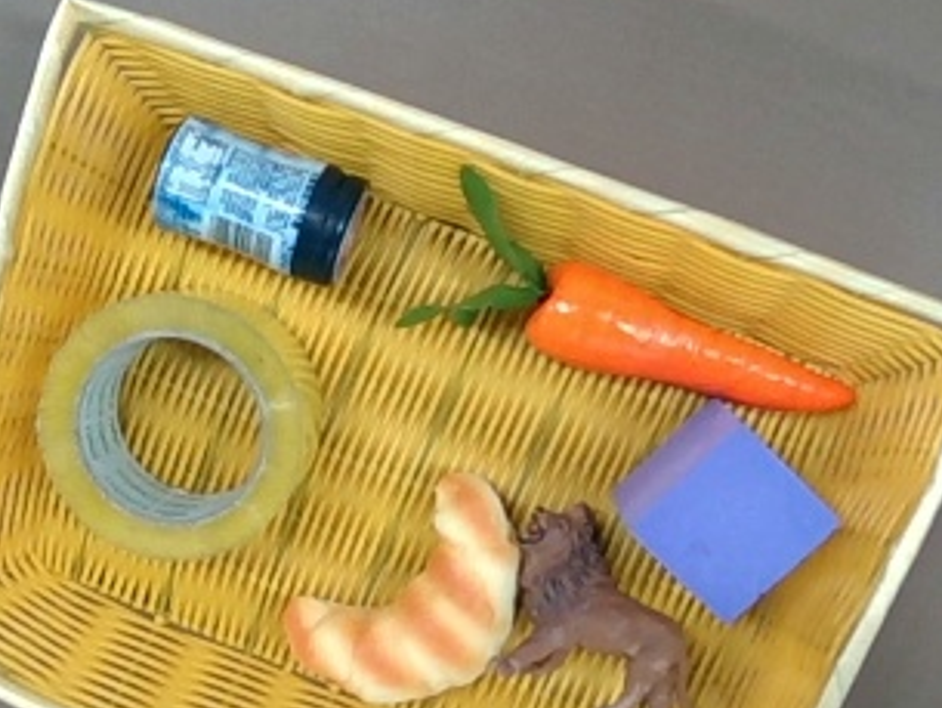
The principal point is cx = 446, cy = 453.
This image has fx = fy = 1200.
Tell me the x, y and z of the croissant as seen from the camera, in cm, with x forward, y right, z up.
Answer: [51.4, -1.3, -8.3]
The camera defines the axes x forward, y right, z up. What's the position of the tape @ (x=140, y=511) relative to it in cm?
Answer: [50.3, -12.9, -2.5]
